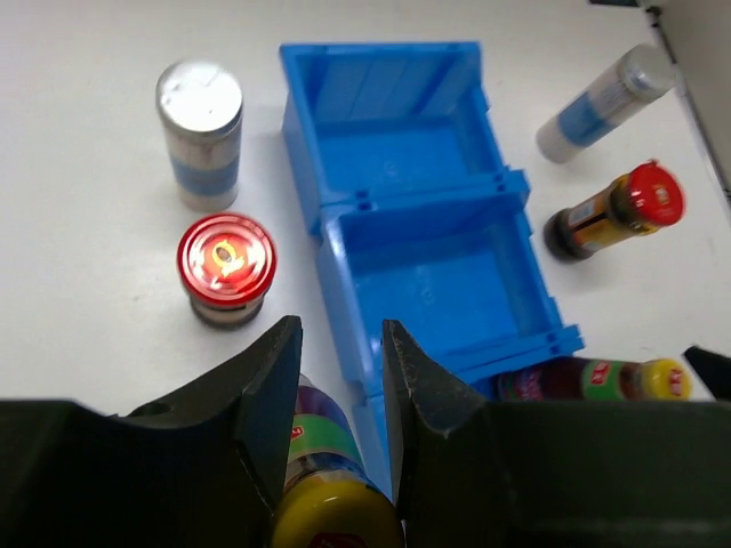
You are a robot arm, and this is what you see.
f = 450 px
(1) Quick one: depth of the silver-capped bottle at pixel 200,120?
A: 495 mm
B: 309 mm
Solution: B
(2) Find the distance between the red-capped bottle at pixel 226,264 and the camera.
A: 301 mm
B: 189 mm
Solution: A
(3) Tell me how far into the scene the surface at 346,32 sits, measured from the camera.
A: 545 mm
B: 343 mm
C: 865 mm
D: 216 mm
Solution: A
(4) Where along the depth axis is the surface at 206,242, counting from the camera?
A: 83 mm
B: 300 mm
C: 571 mm
D: 158 mm
Solution: B
(5) how far apart the silver-capped bottle at pixel 200,120 and the red-capped bottle at pixel 226,264
A: 70 mm
B: 103 mm
C: 47 mm
D: 151 mm
Solution: B
(6) Check if the surface at 594,164 is closer to camera than the surface at 391,281.
A: No
B: Yes
Solution: A
